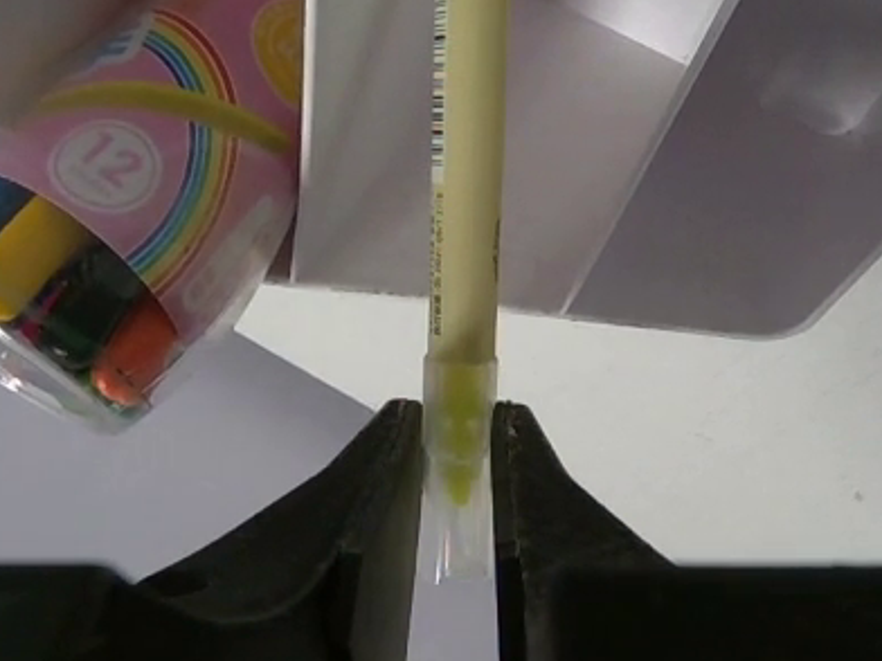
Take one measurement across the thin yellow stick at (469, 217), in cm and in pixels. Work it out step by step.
Actual span ≈ 1.0 cm
Edges: (433, 216), (498, 218)
Span in the image = √((498 - 433)² + (218 - 216)²) = 65 px
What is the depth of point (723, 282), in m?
0.196
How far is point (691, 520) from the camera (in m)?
0.422
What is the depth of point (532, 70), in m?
0.217
